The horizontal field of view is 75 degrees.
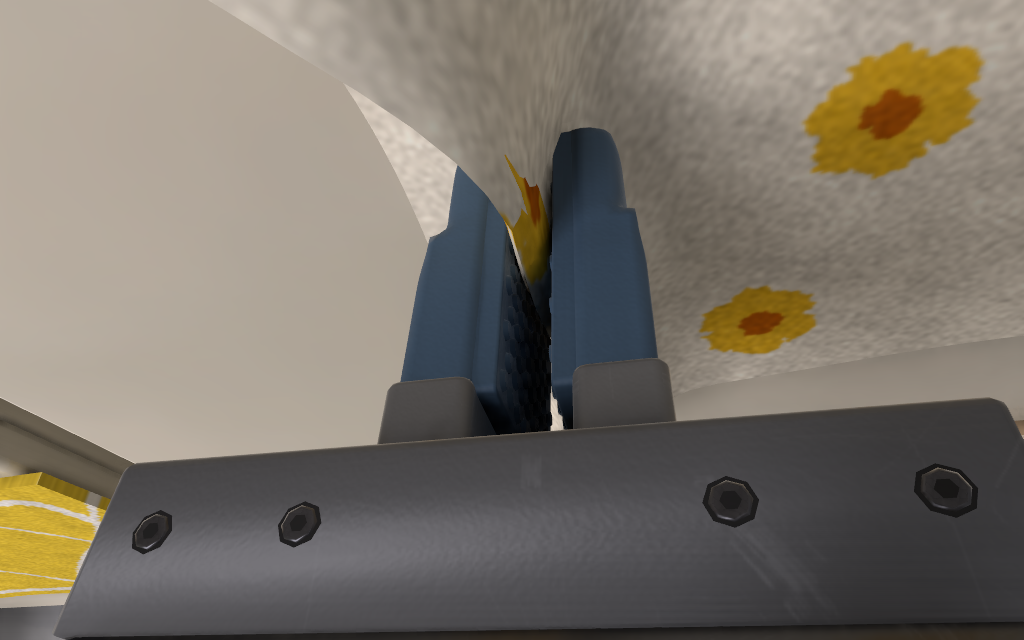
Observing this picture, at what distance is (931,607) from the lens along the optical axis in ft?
0.17

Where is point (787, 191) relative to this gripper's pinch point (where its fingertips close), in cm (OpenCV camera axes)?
(5.4, -0.8, 2.0)

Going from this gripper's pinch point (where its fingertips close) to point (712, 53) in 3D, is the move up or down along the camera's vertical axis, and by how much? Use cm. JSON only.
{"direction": "up", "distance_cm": 2.8}

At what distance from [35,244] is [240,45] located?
0.10m

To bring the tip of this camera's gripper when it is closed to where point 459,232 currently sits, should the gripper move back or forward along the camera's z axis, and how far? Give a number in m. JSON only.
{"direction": "back", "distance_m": 0.027}

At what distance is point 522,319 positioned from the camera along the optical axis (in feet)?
0.34

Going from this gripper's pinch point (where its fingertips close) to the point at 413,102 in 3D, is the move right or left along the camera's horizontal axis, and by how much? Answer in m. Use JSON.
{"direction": "left", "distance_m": 0.018}

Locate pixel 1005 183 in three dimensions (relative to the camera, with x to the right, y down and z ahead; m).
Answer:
(0.109, -0.030, 0.147)

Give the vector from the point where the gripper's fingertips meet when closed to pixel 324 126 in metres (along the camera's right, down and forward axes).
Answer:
(-0.048, -0.021, 0.012)

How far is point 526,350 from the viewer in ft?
0.34

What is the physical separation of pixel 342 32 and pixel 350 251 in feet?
0.37

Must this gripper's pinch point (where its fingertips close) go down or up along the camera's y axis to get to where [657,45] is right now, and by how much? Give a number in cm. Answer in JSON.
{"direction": "up", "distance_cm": 2.8}

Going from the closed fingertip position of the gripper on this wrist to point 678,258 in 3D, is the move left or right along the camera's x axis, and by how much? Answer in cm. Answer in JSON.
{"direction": "right", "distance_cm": 3.4}

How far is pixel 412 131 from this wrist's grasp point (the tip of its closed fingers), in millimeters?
33

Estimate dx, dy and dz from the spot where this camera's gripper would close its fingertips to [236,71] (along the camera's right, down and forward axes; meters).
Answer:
(-0.062, -0.028, 0.001)

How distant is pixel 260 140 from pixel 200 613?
10.8 cm

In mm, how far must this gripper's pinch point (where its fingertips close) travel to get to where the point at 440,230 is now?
38

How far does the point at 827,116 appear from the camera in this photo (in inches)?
5.19

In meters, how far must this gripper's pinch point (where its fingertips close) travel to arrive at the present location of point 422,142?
0.03

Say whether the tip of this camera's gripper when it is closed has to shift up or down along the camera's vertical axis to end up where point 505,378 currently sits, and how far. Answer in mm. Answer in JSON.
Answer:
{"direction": "down", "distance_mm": 28}
